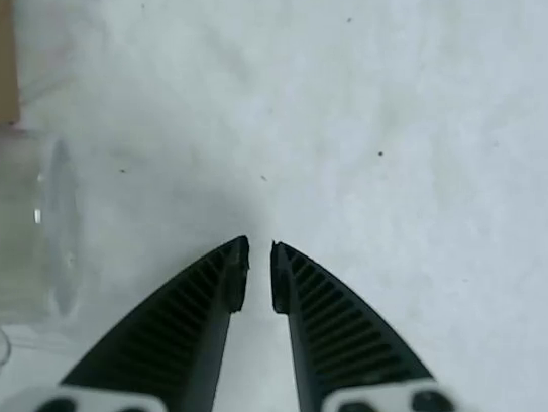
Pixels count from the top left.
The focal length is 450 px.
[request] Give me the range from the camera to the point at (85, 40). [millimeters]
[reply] 119 millimetres
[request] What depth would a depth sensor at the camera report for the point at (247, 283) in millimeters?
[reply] 135 millimetres
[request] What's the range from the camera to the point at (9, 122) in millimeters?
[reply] 115 millimetres
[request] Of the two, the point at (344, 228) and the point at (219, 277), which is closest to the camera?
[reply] the point at (219, 277)
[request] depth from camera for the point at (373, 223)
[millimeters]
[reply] 139 millimetres
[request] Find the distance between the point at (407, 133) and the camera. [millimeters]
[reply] 135 millimetres
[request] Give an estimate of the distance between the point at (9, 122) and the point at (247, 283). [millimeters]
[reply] 75 millimetres
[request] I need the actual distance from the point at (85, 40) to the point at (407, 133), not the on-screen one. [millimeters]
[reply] 92 millimetres
